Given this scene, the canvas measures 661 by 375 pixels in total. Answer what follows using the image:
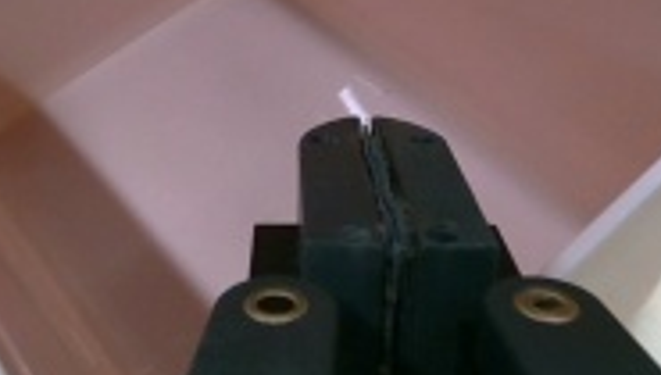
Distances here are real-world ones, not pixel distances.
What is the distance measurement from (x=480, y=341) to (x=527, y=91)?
17.6cm

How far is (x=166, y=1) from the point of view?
1.008 ft

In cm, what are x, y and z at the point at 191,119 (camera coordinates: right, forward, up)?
(-5.2, 28.7, 2.6)

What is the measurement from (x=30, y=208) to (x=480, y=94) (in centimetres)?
16.1

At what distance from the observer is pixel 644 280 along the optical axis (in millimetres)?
201

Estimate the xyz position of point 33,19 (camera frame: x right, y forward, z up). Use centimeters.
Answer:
(-10.7, 27.1, 6.1)

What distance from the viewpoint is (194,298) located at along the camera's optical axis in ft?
0.82

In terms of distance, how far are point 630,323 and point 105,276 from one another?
0.539 feet

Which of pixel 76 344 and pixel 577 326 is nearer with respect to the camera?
pixel 577 326

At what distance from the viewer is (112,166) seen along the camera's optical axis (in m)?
0.28

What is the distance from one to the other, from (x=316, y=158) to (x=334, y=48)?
20.8cm

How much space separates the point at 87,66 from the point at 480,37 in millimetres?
156

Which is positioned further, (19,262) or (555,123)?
(19,262)

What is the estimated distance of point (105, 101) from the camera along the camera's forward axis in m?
0.29

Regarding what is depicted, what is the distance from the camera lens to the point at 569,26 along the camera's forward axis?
203 mm

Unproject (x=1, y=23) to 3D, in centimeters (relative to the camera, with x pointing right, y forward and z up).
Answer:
(-11.5, 26.3, 5.8)

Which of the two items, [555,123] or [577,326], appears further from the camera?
[555,123]

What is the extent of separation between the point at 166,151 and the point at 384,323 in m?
0.21

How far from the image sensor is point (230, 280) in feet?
0.83

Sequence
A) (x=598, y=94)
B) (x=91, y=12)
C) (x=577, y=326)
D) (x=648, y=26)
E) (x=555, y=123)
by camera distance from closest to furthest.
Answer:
(x=577, y=326) → (x=648, y=26) → (x=598, y=94) → (x=555, y=123) → (x=91, y=12)

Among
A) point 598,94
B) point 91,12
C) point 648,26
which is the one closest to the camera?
point 648,26

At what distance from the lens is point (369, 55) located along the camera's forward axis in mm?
294

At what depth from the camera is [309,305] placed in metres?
0.07
